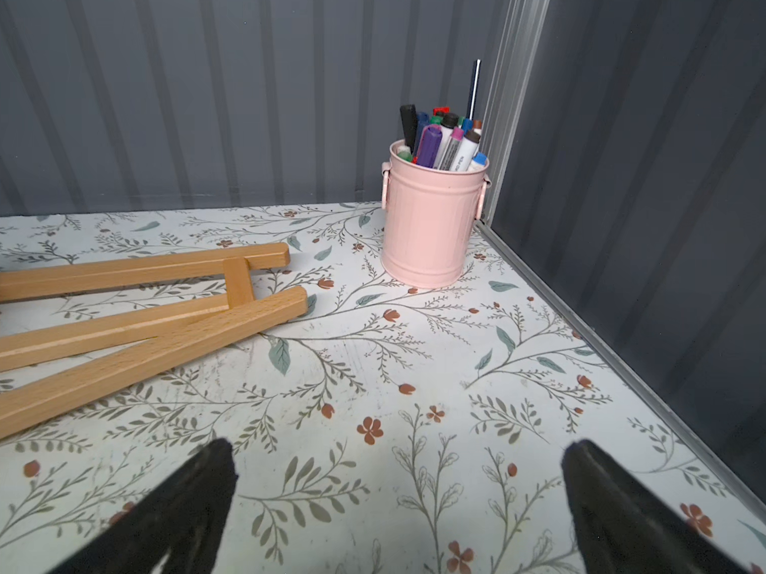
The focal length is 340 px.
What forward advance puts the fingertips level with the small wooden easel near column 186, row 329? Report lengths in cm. Estimated 12.6 centimeters.
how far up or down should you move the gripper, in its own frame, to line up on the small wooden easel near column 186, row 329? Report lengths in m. It's 0.052 meters down.
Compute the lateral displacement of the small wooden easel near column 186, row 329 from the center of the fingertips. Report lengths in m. Just about 0.151 meters to the left.
